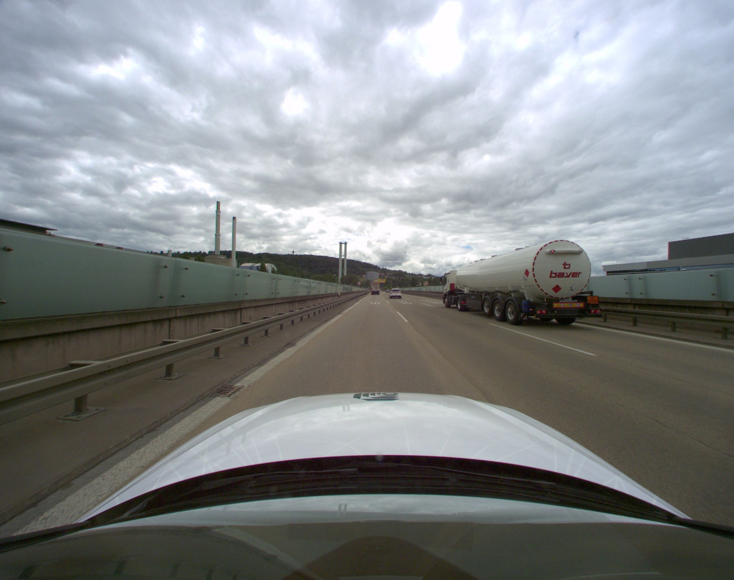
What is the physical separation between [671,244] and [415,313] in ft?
268

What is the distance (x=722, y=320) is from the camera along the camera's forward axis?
7.64 m

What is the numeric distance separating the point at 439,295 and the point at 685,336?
33.7m

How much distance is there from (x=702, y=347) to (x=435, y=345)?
6.62 meters

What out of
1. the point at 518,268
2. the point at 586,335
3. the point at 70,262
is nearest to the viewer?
the point at 70,262

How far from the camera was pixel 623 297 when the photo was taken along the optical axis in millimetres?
12080

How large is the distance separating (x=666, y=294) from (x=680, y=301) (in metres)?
0.54

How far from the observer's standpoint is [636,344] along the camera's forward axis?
289 inches

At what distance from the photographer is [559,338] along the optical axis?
8323 millimetres

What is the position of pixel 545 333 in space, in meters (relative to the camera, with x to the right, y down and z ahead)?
(5.85, 1.51, 9.28)

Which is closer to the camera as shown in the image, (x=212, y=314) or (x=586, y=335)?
(x=212, y=314)

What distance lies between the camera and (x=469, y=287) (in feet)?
56.0

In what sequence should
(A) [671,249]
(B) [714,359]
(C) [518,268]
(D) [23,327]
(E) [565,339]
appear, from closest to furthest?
(D) [23,327]
(B) [714,359]
(E) [565,339]
(C) [518,268]
(A) [671,249]

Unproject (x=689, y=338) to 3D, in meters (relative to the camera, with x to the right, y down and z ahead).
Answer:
(9.15, 1.42, 7.93)

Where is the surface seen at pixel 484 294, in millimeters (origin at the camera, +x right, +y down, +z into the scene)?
(6069, 343, 14823)

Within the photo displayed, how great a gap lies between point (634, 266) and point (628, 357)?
8131 centimetres

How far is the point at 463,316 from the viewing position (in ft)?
51.1

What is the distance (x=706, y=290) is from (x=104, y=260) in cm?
1593

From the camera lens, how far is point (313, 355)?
638cm

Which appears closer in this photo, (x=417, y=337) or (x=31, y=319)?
(x=31, y=319)

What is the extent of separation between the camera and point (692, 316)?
27.3ft

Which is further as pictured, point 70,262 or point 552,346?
point 552,346

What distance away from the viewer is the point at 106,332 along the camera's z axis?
439 cm
